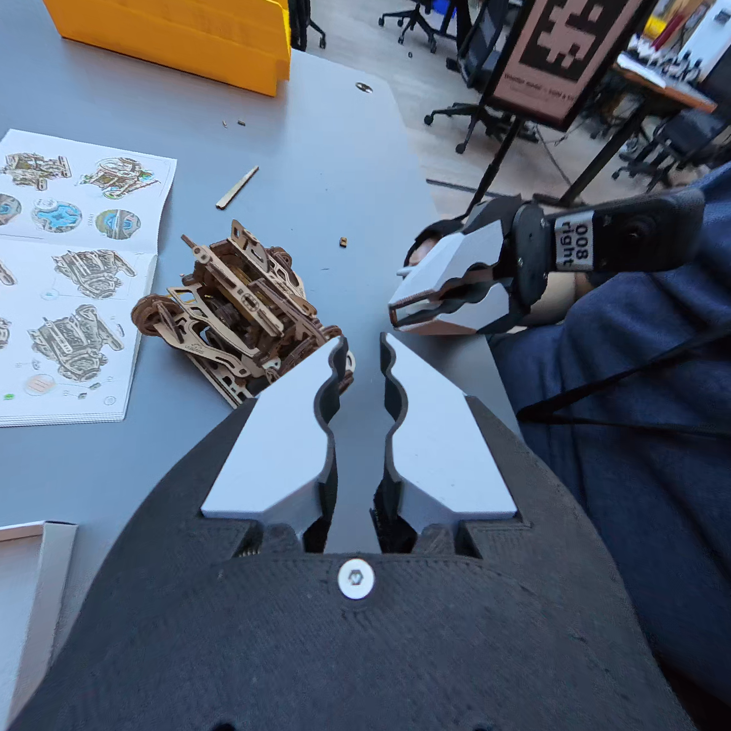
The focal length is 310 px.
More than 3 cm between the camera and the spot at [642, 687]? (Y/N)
Y
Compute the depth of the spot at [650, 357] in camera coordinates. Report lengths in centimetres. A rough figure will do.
about 24 cm
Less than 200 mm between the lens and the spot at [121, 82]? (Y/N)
N
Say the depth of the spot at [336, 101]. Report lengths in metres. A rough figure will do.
about 0.53 m
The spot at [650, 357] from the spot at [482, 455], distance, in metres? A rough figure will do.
about 0.26 m
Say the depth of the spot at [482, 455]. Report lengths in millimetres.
about 76 mm
